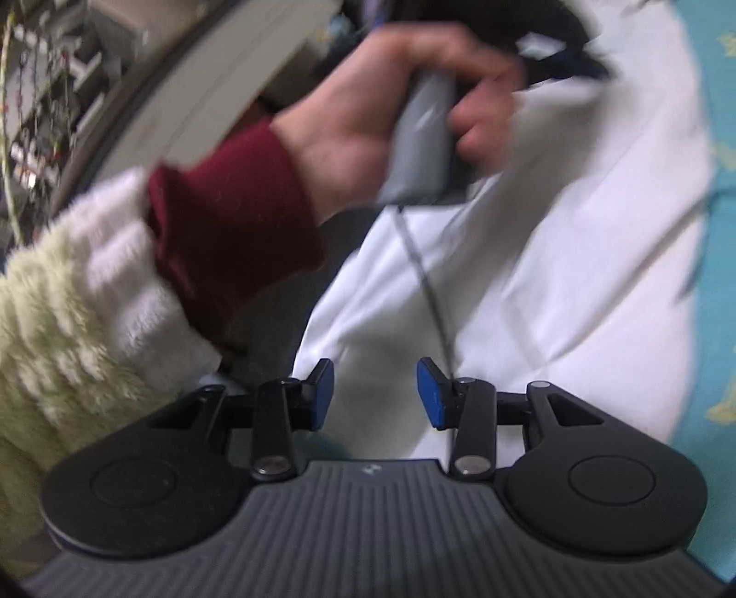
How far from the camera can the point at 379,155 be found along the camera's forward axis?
0.533ft

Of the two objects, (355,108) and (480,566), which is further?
(355,108)

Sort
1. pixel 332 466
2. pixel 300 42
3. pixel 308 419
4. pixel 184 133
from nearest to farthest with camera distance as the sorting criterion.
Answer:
pixel 332 466, pixel 308 419, pixel 184 133, pixel 300 42

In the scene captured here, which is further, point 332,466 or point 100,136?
point 100,136

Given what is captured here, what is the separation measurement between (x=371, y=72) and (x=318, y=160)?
0.05 meters

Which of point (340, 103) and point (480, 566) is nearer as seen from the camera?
point (480, 566)

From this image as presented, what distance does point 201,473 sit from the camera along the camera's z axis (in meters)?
0.05

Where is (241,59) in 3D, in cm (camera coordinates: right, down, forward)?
(-24.7, -42.5, 50.2)

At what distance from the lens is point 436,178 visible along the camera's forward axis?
151 millimetres

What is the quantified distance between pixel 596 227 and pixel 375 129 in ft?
0.44

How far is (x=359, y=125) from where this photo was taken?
158 mm

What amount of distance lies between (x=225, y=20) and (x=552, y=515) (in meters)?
0.74

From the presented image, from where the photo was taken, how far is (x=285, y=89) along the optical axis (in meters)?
1.40

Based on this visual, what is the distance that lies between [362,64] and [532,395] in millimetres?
165

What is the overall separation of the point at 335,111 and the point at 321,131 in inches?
0.48

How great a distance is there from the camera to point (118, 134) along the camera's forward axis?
0.40m

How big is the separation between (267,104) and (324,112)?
1.33 metres

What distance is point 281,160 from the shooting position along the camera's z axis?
0.15 meters

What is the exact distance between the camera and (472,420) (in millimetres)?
74

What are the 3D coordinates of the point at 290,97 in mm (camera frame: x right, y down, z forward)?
(-400, -904, 1425)

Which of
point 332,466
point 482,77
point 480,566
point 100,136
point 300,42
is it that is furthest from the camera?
point 300,42

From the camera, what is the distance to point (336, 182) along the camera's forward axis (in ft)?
0.53

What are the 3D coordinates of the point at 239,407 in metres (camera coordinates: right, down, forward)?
(-0.038, 0.035, 0.088)
